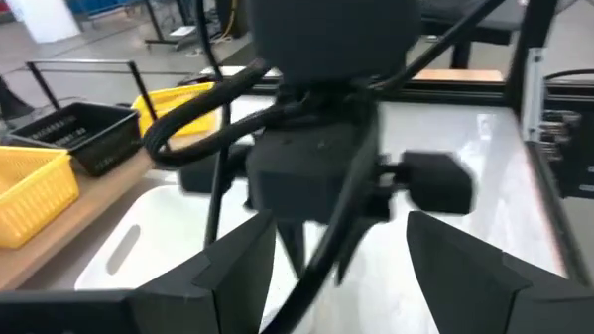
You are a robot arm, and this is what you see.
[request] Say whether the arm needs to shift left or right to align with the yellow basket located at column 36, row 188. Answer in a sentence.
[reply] With respect to the fingers, the yellow basket located at column 36, row 188 is located on the left.
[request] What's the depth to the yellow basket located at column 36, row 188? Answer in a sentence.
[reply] The yellow basket located at column 36, row 188 sits 14 in from the camera.
